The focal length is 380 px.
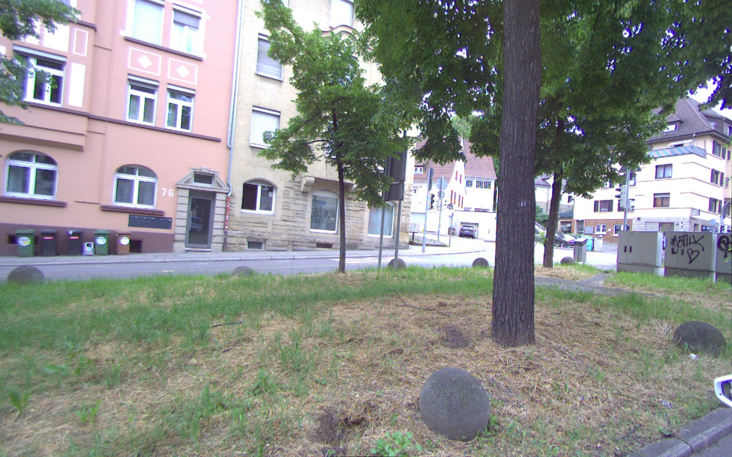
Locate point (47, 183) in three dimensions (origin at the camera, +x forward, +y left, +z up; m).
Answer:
(14.28, 12.22, 1.75)

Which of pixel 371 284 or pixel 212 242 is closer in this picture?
pixel 371 284

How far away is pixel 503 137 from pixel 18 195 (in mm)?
16645

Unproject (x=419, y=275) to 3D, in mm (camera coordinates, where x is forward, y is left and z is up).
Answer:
(8226, -1102, -942)

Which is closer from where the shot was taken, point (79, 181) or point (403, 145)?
point (403, 145)

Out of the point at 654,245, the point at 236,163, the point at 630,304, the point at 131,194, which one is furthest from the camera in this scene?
the point at 236,163

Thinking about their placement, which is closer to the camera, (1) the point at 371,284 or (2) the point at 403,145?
(1) the point at 371,284

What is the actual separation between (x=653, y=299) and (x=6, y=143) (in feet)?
62.9

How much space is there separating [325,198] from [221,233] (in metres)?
5.62

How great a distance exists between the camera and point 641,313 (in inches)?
219

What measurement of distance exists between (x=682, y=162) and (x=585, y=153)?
40.1 m

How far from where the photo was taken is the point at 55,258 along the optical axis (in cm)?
1218

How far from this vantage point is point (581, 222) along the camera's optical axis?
5138 cm

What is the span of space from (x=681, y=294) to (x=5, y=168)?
20390mm

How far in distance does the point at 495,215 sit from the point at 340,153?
4.58 meters

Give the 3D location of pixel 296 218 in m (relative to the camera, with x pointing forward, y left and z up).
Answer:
(18.44, 3.53, 0.59)

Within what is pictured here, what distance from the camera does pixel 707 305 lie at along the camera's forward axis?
6.42 m

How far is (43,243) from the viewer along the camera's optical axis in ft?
43.3

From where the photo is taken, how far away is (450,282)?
6733 mm

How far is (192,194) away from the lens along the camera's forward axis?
53.6 ft

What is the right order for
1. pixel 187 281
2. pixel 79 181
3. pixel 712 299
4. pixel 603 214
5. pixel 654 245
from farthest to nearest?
pixel 603 214 → pixel 79 181 → pixel 654 245 → pixel 712 299 → pixel 187 281

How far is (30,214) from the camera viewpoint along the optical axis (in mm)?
13535

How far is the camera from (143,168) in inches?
738
